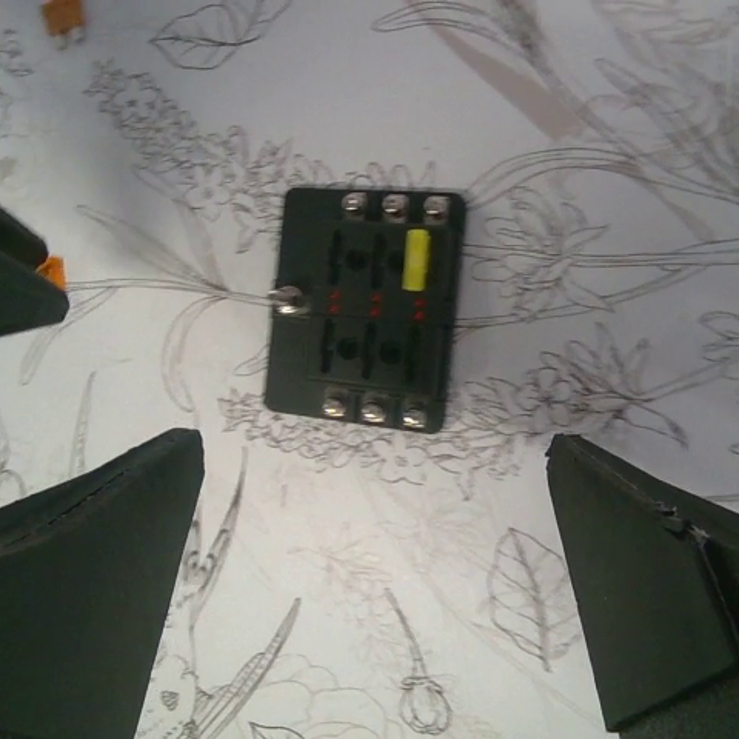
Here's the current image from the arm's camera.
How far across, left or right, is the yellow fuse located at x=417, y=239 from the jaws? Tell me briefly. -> It comes to 0.016 metres to the right.
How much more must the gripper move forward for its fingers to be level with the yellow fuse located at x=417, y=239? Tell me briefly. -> Something like 0.074 metres.
